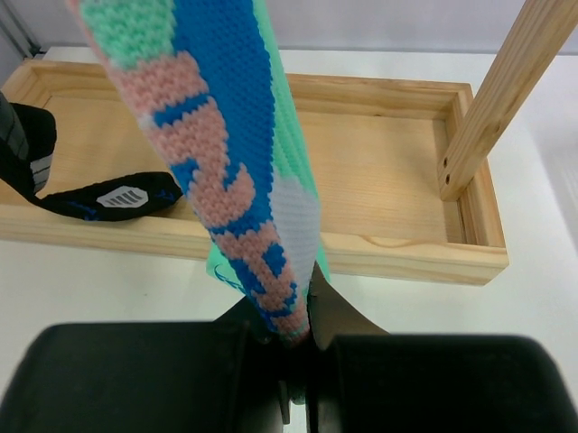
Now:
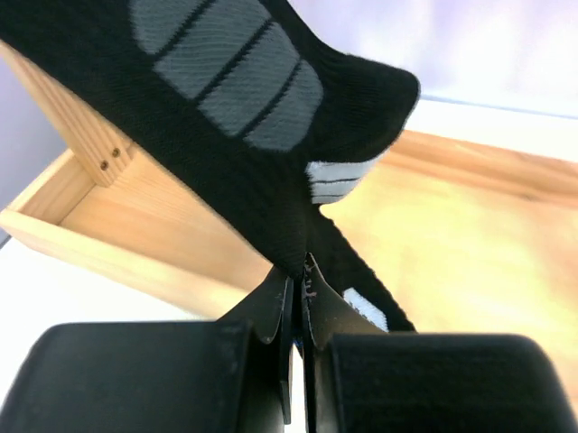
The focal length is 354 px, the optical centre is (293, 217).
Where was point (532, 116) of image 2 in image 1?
[383, 53]
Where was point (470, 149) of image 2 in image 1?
[327, 82]
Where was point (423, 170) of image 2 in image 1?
[298, 106]
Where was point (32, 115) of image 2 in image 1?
out of view
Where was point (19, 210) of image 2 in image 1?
out of view
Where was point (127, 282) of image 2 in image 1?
[57, 236]
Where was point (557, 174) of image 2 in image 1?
[392, 92]
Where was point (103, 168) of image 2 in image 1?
hidden
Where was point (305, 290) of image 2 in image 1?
on the gripper
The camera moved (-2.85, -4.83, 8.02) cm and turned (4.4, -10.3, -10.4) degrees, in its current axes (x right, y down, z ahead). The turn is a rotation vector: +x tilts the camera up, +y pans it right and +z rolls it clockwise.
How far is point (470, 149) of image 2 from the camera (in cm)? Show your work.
In image 1: (327, 82)
Lens distortion: small
With the camera's turn undone = (327, 82) rotated by (-4.4, 10.3, 10.4) degrees = (413, 122)
Parallax in x = 413 - 470 = -57 px
Pixels from centre = 413 - 293 = 120 px
Depth = (focal length * move right - pixels from centre * move ahead) / parallax = (354 * (-2.85) - 120 * 8.02) / (-57) = (-1008.9 - 962.4) / (-57) = -1971.3 / (-57) = 34.6 cm
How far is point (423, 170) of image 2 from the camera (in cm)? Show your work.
In image 1: (298, 106)
Lens distortion: small
With the camera's turn undone = (298, 106) rotated by (-4.4, 10.3, 10.4) degrees = (379, 141)
Parallax in x = 379 - 423 = -44 px
Pixels from centre = 379 - 293 = 86 px
Depth = (focal length * move right - pixels from centre * move ahead) / parallax = (354 * (-2.85) - 86 * 8.02) / (-44) = (-1008.9 - 689.72) / (-44) = -1698.62 / (-44) = 38.6 cm
